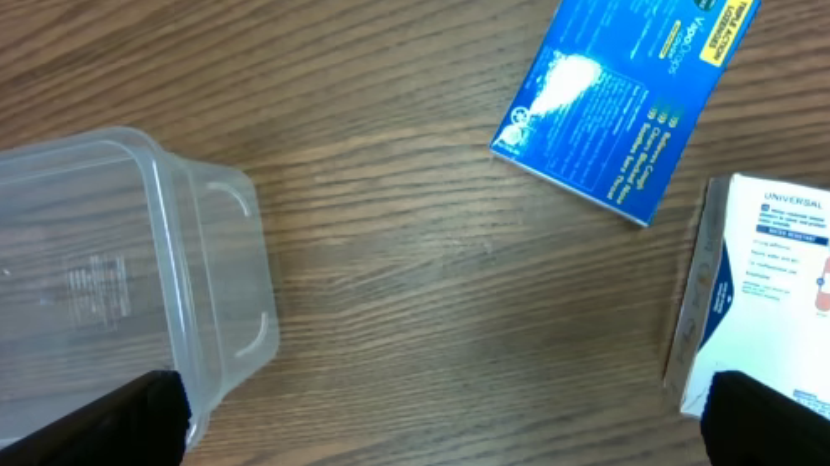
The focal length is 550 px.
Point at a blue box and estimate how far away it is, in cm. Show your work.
Pixel: (649, 25)
Opposite edges: (545, 36), (698, 112)
Apparent size = sqrt((698 - 545)^2 + (112 - 36)^2) = 171 px
Real size: about 7.7 cm
Depth = focal length * real size / apparent size = 550 * 7.7 / 171 = 24.8 cm
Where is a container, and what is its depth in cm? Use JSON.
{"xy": [91, 279], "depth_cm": 32.5}
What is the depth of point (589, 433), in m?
0.279
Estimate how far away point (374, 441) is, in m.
0.297
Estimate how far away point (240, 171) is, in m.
0.297
